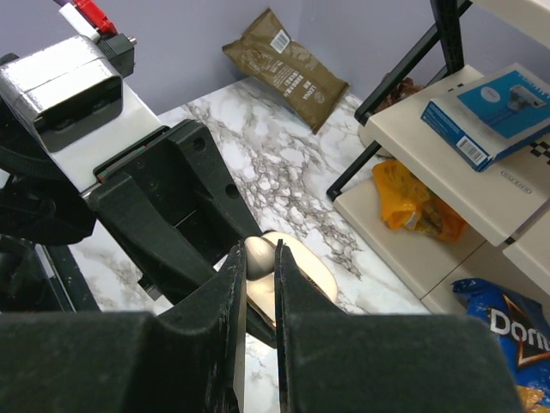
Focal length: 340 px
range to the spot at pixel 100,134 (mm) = 177
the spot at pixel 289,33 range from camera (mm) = 882
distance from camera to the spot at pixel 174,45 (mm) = 704
